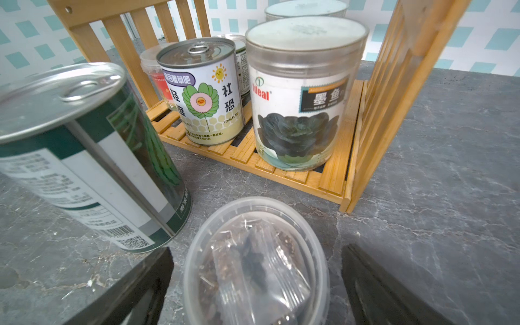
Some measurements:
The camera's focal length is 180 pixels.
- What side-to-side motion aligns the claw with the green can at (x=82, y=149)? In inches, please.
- Close to 3.3 inches to the left.
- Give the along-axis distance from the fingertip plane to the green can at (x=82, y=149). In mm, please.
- About 17 millimeters.
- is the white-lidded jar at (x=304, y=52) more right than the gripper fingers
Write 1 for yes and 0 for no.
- 1
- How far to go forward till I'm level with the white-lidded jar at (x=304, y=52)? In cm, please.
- 6.0 centimeters in the pointing direction.
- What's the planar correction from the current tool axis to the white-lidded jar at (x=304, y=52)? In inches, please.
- The gripper should go 1.1 inches to the right and 3.6 inches up.
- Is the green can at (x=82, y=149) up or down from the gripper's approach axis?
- In gripper coordinates, pointing straight at the green can at (x=82, y=149) requires the gripper to move up.
